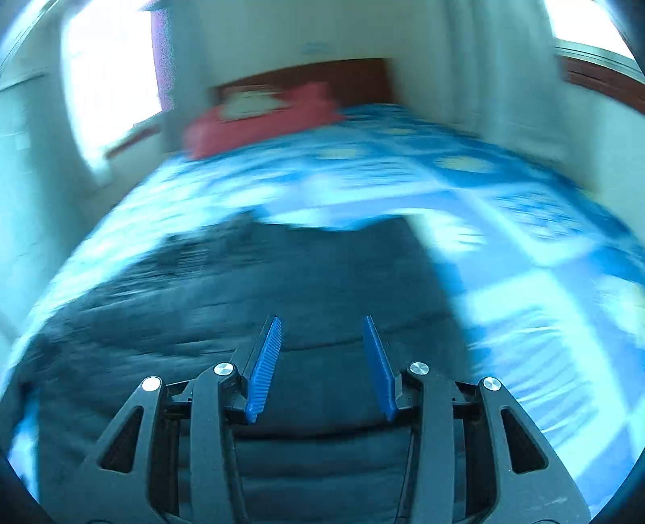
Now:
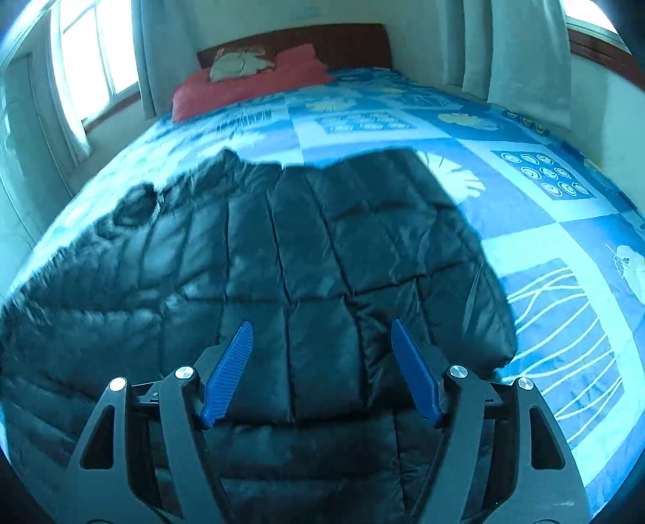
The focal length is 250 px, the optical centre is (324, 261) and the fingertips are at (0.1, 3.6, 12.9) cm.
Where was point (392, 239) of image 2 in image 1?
[387, 296]
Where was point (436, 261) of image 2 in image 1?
[421, 314]
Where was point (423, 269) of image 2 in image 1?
[409, 320]
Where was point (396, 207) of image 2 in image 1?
[390, 269]
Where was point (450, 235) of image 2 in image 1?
[432, 292]
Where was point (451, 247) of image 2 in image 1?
[433, 302]
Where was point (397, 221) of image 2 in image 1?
[391, 281]
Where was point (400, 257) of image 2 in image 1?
[392, 311]
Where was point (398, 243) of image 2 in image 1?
[391, 299]
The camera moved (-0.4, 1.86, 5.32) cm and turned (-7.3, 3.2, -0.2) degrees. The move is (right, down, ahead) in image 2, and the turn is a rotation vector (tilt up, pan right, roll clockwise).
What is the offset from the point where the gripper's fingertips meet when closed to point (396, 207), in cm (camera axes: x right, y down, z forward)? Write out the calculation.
Same point in image 1: (390, 269)
Lens distortion: too large to triangulate
Estimated depth ≈ 16.9 cm
Right of the camera ≈ 5.1 cm
Down from the camera ≈ -3.8 cm
From the fingertips = (right, down, depth) − fingertips = (5.1, -3.8, 16.9) − (0.1, 3.6, 12.9) = (5.0, -7.4, 4.0) cm
Between the fingers? no
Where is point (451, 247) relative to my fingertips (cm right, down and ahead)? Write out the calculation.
Same point in image 1: (433, 302)
Lens distortion: too large to triangulate
Estimated depth ≈ 13.5 cm
Right of the camera ≈ 7.6 cm
Down from the camera ≈ -0.8 cm
From the fingertips = (right, down, depth) − fingertips = (7.6, -0.8, 13.5) − (0.1, 3.6, 12.9) = (7.5, -4.4, 0.6) cm
Between the fingers? no
